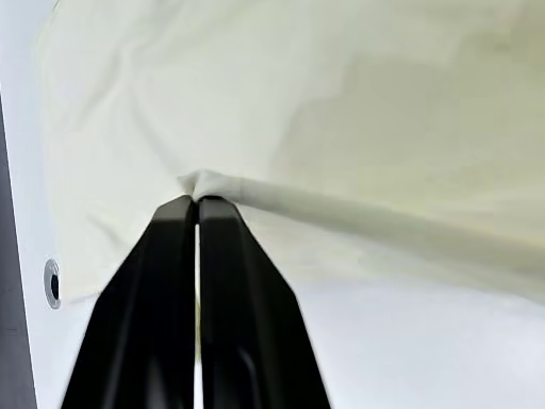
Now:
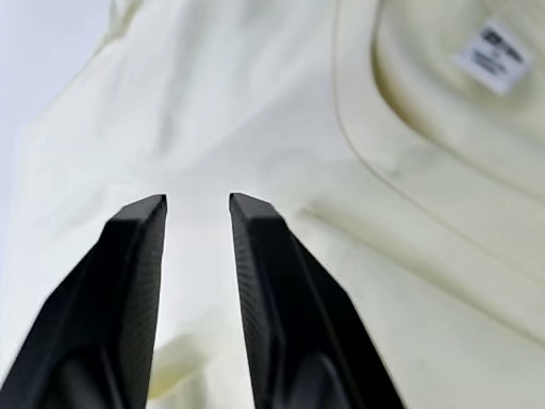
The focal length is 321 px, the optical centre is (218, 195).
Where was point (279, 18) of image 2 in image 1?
out of view
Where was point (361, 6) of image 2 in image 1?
out of view
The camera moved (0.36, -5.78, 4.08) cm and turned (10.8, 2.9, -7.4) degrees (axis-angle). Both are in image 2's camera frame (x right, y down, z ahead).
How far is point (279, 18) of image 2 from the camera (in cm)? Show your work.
Same point in image 1: out of view, so can't triangulate
Depth by eye ≈ 17.4 cm
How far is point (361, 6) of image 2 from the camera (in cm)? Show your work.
Same point in image 1: out of view, so can't triangulate
Depth by eye ≈ 14.4 cm
